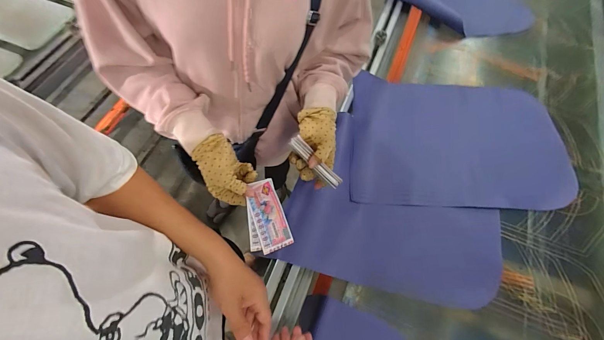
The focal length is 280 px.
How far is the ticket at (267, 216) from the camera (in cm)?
50.4
